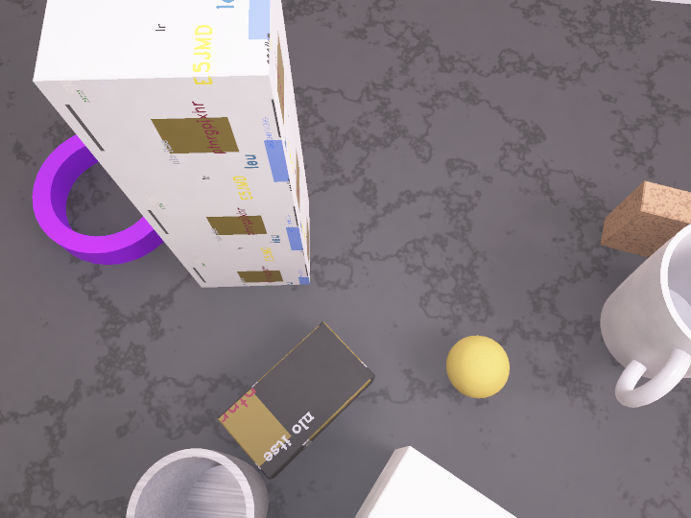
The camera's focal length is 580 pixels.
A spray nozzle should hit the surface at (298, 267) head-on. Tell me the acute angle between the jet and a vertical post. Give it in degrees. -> 90
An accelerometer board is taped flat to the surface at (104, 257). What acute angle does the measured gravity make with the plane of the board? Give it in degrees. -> 1
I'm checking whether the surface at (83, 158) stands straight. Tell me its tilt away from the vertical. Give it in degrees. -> 0
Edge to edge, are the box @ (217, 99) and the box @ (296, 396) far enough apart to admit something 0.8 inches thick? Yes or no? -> yes
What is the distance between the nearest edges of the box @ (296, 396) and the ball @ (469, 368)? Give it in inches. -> 1.8
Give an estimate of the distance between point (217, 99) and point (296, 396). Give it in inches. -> 8.2
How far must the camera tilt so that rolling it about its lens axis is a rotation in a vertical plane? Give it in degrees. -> 70
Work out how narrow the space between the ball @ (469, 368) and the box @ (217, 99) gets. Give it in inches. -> 4.2
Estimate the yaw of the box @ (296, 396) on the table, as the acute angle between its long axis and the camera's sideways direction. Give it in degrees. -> 43
